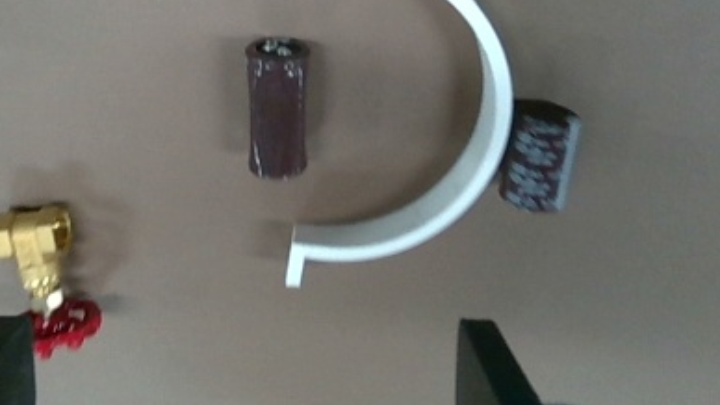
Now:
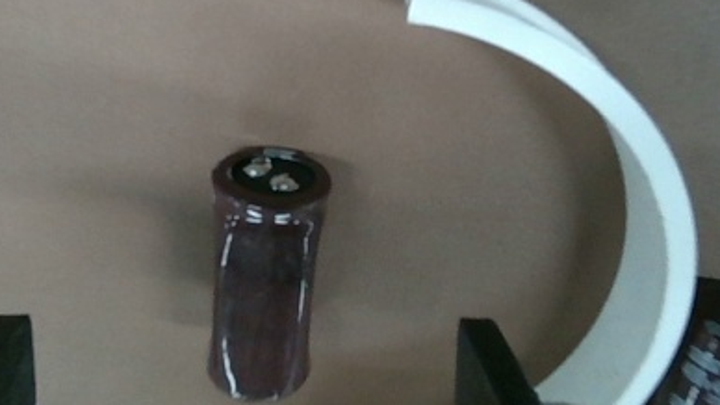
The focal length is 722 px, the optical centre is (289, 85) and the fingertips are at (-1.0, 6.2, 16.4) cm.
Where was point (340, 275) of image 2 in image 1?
[321, 112]
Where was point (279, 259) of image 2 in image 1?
[285, 91]
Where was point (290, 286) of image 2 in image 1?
[292, 107]
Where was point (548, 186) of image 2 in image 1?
[434, 51]
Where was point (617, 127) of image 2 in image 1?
[463, 14]
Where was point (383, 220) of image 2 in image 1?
[343, 76]
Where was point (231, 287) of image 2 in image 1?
[259, 111]
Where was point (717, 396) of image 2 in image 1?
[532, 157]
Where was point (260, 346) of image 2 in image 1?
[277, 145]
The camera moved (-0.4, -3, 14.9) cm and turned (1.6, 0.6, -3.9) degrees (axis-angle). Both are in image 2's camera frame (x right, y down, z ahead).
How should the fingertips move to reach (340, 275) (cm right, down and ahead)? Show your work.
In image 1: (321, 112)
Lens distortion: small
Without the rotation = (321, 112) rotated by (-1.6, -0.6, 3.9) degrees = (311, 134)
Shift in y = 134 − 275 = -141 px
Pixels from centre = 134 − 85 = 49 px
Depth = (focal length × move down − pixels from centre × move ahead) / shift = (722 × (-3) − 49 × 14.9) / (-141) = (-2166 − 730.1) / (-141) = -2896.1 / (-141) = 20.5 cm
Right of the camera = (x − centre x) × depth / focal length = (340 − 289) × 20.5 / 722 = 1.4 cm
Down from the camera = (y − centre y) × depth / focal length = (275 − 85) × 20.5 / 722 = 5.4 cm
From the fingertips = (right, down, depth) − fingertips = (1.4, 5.4, 20.5) − (-1.0, 6.2, 16.4) = (2.4, -0.8, 4.1) cm
Between the fingers? no
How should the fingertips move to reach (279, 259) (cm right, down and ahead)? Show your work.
In image 1: (285, 91)
Lens distortion: small
Without the rotation = (285, 91) rotated by (-1.6, -0.6, 3.9) degrees = (276, 111)
Shift in y = 111 − 259 = -148 px
Pixels from centre = 111 − 85 = 26 px
Depth = (focal length × move down − pixels from centre × move ahead) / shift = (722 × (-3) − 26 × 14.9) / (-148) = (-2166 − 387.4) / (-148) = -2553.4 / (-148) = 17.3 cm
Right of the camera = (x − centre x) × depth / focal length = (279 − 289) × 17.3 / 722 = -0.2 cm
Down from the camera = (y − centre y) × depth / focal length = (259 − 85) × 17.3 / 722 = 4.2 cm
From the fingertips = (right, down, depth) − fingertips = (-0.2, 4.2, 17.3) − (-1.0, 6.2, 16.4) = (0.8, -2.0, 0.9) cm
Between the fingers? no
